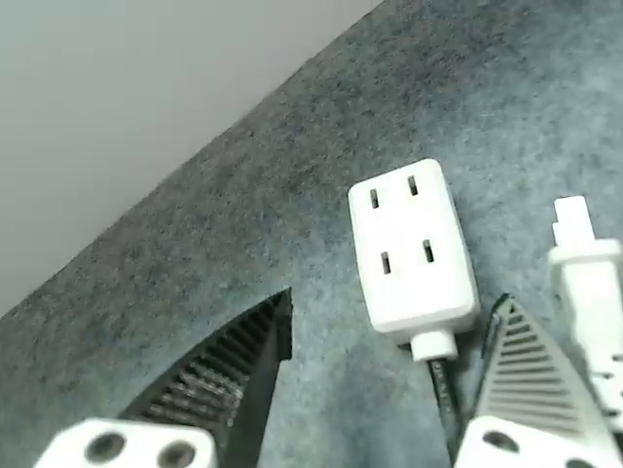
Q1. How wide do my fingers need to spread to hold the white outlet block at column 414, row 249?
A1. The real width of the white outlet block at column 414, row 249 is roughly 2.8cm.

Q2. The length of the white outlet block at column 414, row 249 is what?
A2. The longest side of the white outlet block at column 414, row 249 is approximately 5.3cm.

